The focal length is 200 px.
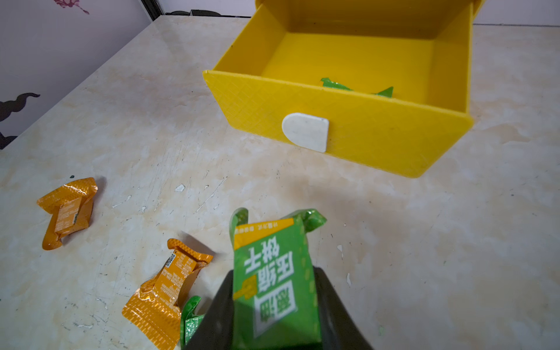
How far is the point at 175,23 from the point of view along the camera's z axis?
568 mm

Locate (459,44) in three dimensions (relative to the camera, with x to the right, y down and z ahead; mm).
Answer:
(144, -89, 150)

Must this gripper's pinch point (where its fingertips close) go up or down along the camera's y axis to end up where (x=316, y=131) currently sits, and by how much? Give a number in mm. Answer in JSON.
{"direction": "up", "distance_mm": 76}

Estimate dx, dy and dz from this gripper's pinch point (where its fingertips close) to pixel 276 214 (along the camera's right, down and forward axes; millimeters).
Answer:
(4, 2, 145)

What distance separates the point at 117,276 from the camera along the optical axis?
0.768 feet

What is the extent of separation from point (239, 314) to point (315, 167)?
21.3 cm

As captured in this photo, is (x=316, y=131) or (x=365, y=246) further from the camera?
(x=365, y=246)

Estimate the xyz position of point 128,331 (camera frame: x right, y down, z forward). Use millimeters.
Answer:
(-151, 159, 205)

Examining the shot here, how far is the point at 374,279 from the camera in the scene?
19.1cm

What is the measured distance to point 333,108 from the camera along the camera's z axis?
0.133m

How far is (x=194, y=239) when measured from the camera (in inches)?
9.49

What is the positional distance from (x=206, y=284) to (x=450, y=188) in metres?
0.291

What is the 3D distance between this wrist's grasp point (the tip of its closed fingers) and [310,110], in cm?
10.5

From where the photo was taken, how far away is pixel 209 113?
351 mm

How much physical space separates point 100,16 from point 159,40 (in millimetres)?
177

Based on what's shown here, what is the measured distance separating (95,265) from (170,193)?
116 millimetres

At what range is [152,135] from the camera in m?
0.346

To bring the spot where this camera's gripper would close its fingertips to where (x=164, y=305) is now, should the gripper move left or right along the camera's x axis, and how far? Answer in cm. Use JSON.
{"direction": "left", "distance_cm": 11.0}

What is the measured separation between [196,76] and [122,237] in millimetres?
311

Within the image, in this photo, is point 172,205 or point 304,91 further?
point 172,205

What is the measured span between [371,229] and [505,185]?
15.4 centimetres

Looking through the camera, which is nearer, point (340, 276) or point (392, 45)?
point (340, 276)

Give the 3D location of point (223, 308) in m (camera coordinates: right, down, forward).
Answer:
(-0.017, 0.044, 0.066)

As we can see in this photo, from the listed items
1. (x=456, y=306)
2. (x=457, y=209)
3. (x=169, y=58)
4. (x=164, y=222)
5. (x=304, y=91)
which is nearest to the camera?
(x=304, y=91)

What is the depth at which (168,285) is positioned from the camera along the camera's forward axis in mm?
202

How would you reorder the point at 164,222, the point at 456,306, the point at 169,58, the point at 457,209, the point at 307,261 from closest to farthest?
the point at 307,261, the point at 456,306, the point at 457,209, the point at 164,222, the point at 169,58

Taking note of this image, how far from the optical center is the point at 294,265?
3.10 inches
